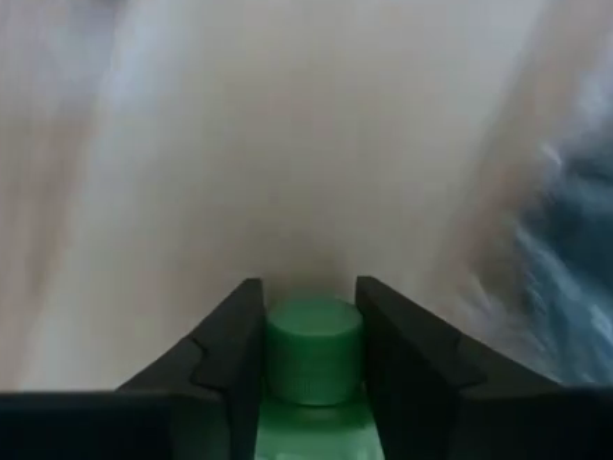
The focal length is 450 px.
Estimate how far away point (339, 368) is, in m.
0.084
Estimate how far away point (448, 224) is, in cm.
11.9
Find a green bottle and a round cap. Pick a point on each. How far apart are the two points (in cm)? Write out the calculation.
Green bottle: pixel (316, 417), depth ~ 8.3 cm
Round cap: pixel (316, 325), depth ~ 8.6 cm
Difference across the image ~ 1.6 cm
Depth difference = 8.6 - 8.3 = 0.3 cm
Total distance = sqrt(difference across the image**2 + depth difference**2) = sqrt(1.6**2 + 0.3**2) = 1.6 cm
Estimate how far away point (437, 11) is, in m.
0.106
